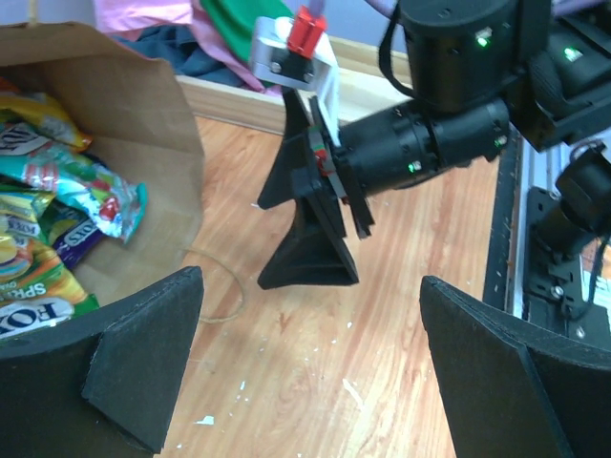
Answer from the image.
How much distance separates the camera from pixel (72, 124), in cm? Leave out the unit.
44.4
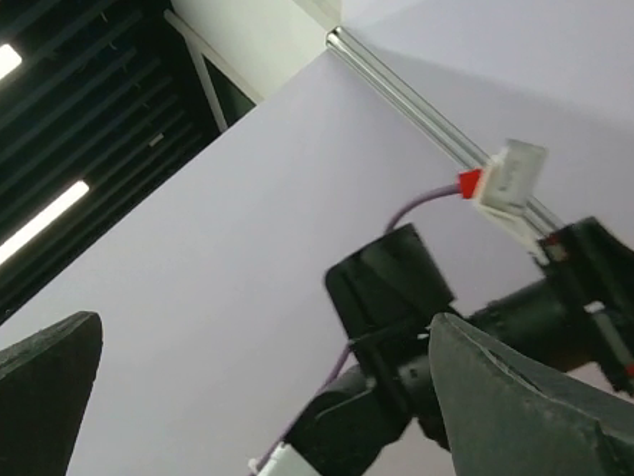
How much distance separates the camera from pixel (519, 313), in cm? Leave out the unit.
33.4
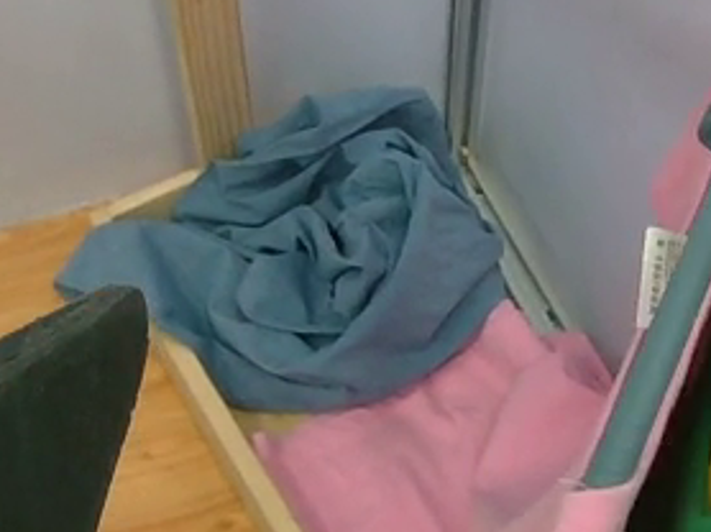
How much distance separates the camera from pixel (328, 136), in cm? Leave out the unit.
78.0
